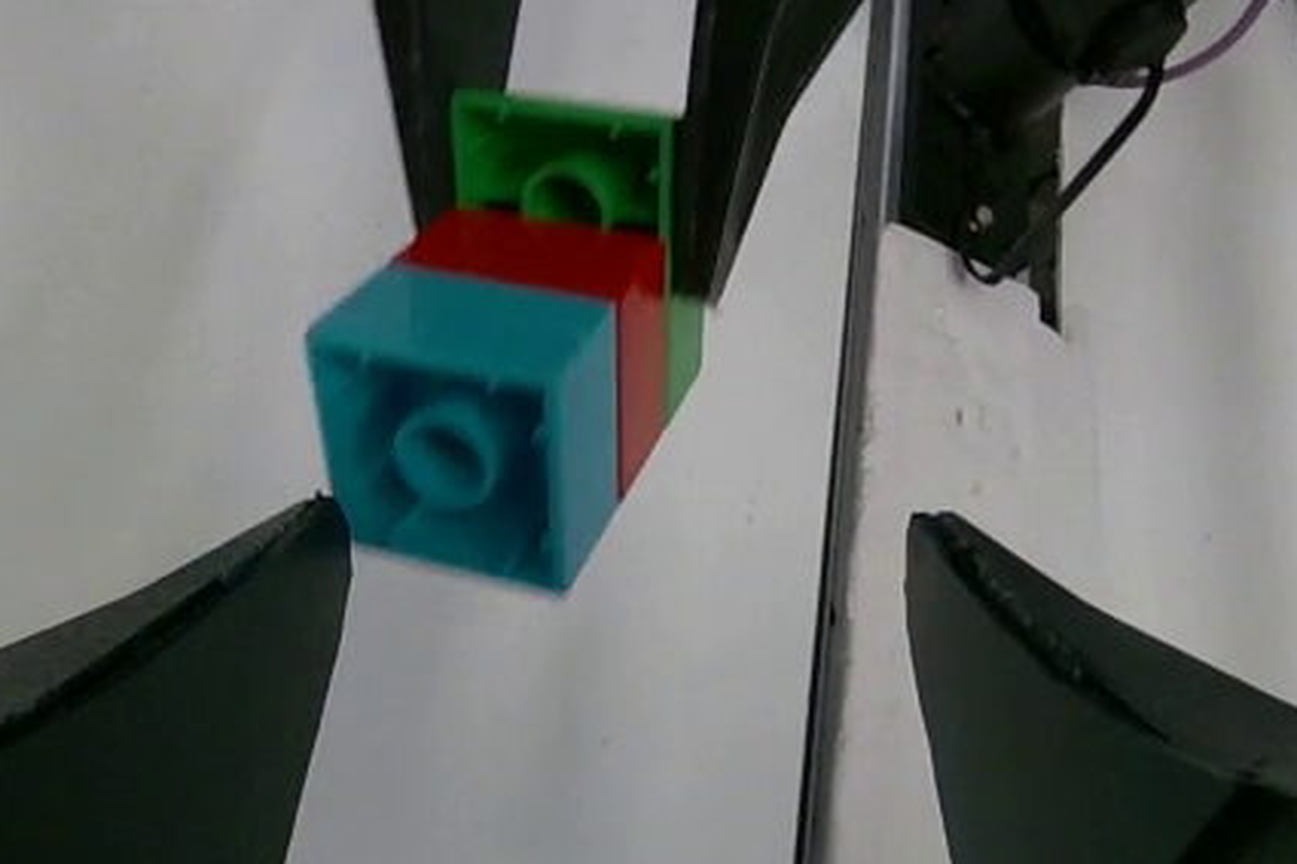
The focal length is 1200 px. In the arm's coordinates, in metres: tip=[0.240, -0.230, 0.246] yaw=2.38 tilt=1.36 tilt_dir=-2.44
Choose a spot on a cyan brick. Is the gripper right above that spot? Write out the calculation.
Cyan brick: at (462, 444)
Going straight down, the gripper lands at: (623, 531)
Offset right in the picture ≈ -0.022 m
Offset up in the picture ≈ 0.006 m
Picture right, in the arm's axes = (cos(yaw), sin(yaw)) = (cos(2.38), sin(2.38)) = (-0.724, 0.690)
Picture up, in the arm's axes = (-sin(yaw), cos(yaw)) = (-0.690, -0.724)
Move = offset right · picture right + offset up · picture up = -0.022 · (-0.724, 0.690) + 0.006 · (-0.690, -0.724) = (0.012, -0.020) m
Target = tip + move = (0.240, -0.230) + (0.012, -0.020) = (0.252, -0.250) m
Distance to move = √(0.012² + (-0.020)²) = 0.023 m
Lined up (within 0.02 m)? 0.023 ≥ 0.02, so no
